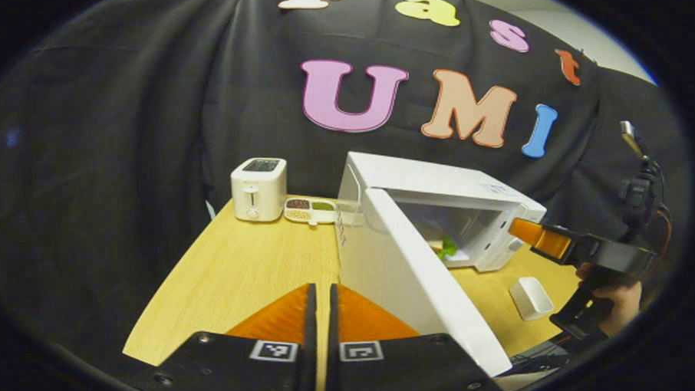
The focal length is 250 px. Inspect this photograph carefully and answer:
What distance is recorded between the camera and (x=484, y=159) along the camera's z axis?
2.627ft

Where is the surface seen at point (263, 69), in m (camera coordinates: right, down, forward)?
(-0.244, -0.434, 0.616)

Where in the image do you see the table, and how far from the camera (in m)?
(242, 276), 0.401 m

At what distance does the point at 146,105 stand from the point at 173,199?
33.6 cm

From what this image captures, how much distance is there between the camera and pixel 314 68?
625mm

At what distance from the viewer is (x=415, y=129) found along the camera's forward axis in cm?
72.3

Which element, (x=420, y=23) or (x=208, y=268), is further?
(x=420, y=23)

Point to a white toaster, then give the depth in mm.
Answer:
[257,188], 550 mm

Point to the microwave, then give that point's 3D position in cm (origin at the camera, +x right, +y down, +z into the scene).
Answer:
(441, 192), at (14.9, -0.5, 36.6)

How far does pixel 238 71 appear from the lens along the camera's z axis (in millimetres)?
598

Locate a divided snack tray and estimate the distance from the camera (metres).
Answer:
[310,211], 0.711 metres

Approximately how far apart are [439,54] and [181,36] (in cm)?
75.6

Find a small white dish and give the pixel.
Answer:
(530, 297)

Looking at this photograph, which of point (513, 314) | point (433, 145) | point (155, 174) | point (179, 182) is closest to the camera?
point (513, 314)

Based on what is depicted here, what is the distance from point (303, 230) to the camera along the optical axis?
0.617m

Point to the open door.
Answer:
[423, 284]

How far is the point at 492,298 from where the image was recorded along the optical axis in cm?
43.7

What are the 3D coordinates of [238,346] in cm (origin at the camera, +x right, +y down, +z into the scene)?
(-3.6, 6.1, 6.4)

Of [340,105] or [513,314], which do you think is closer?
[513,314]

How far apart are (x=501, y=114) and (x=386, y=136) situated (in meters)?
0.455

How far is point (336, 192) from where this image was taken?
83.4cm

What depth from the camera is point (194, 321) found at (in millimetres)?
267

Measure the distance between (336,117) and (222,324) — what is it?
2.171 feet
